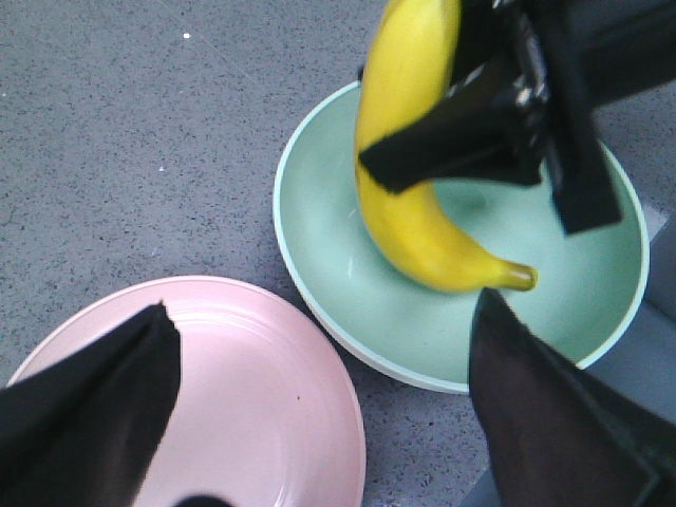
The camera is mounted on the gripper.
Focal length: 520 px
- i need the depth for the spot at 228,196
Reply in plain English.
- Looks like 14.8 inches.
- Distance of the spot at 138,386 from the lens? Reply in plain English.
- Around 3.6 inches.
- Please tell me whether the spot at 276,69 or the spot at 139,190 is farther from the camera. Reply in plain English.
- The spot at 276,69 lies farther out.
